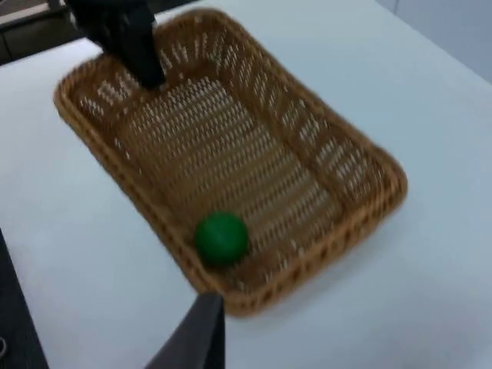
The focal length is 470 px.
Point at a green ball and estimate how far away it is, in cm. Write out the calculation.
Pixel: (221, 238)
Endpoints: (222, 212), (222, 267)
Size in the image = 267 - 212 = 55 px
Real size ≈ 5.5 cm
Distance from the camera = focal length * real size / size in the image = 470 * 5.5 / 55 = 47.0 cm
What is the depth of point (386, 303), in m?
0.495
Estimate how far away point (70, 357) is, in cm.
46.4
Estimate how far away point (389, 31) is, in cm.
79.2
